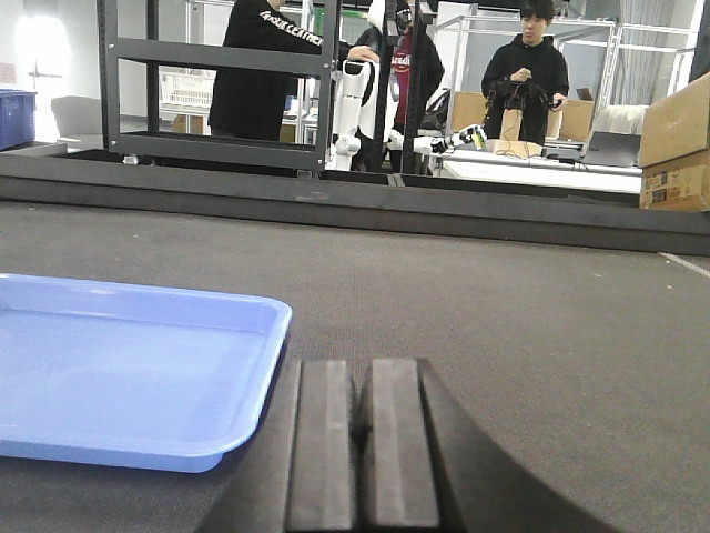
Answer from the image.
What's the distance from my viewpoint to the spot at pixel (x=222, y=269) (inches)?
28.7 in
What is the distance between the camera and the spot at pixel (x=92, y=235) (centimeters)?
83.3 cm
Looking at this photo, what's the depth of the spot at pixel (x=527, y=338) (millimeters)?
588 mm
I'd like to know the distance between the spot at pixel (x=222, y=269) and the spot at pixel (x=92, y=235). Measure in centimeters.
24.7 cm
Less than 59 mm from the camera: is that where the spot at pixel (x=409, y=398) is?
No
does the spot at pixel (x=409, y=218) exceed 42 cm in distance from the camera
Yes
